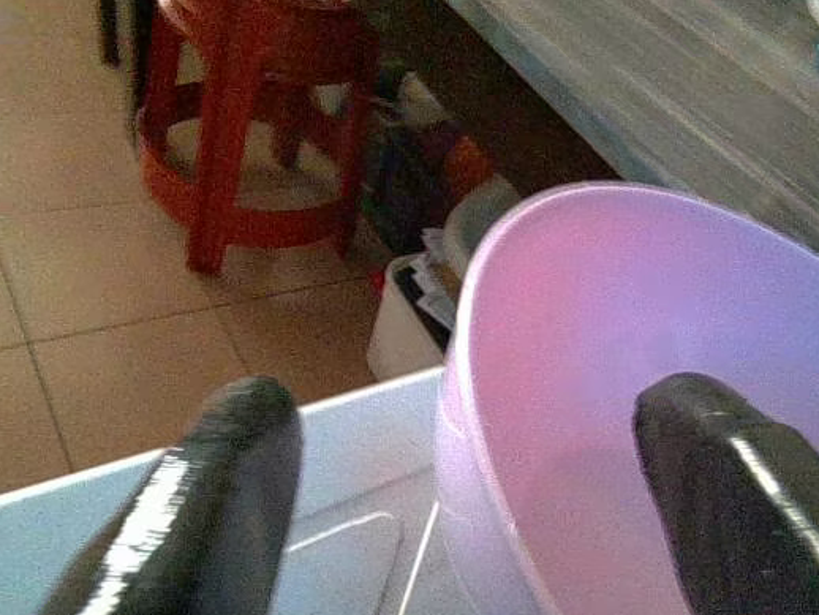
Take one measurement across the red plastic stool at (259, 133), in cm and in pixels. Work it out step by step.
Actual size ≈ 36.0 cm
Edge pixels: (139, 133), (364, 133)
Size in the image = 364 - 139 = 225 px
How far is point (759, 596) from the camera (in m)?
0.069
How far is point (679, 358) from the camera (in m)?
0.177
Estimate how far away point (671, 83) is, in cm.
36.8
